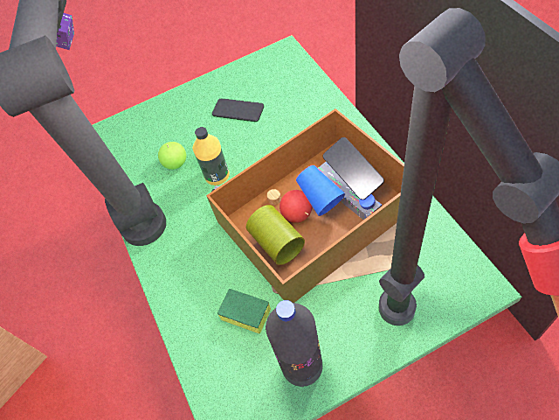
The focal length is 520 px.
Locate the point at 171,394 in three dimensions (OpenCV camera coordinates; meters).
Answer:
(-0.358, 0.611, 1.724)

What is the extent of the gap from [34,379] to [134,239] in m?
0.887

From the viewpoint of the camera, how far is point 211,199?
3.990 feet

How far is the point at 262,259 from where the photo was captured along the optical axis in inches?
43.85

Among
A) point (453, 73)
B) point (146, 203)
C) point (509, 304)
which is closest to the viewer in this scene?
point (453, 73)

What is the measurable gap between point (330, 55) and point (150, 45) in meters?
0.957

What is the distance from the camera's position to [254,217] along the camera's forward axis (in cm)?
118.6

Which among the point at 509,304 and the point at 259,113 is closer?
the point at 509,304

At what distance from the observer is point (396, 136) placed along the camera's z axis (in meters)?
1.907

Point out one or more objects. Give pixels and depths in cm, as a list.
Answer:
- bottle (210, 157): 129.6 cm
- cup (319, 190): 119.8 cm
- mug (275, 234): 115.1 cm

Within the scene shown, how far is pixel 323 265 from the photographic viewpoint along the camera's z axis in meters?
1.146

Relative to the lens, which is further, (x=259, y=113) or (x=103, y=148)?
(x=259, y=113)

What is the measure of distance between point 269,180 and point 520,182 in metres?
0.792

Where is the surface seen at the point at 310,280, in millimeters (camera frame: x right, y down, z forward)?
(69, 156, 1154)

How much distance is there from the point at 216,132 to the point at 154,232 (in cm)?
36.7

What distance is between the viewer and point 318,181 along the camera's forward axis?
3.953 ft

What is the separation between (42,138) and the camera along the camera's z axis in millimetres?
2455

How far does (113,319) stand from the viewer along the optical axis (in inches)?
74.71
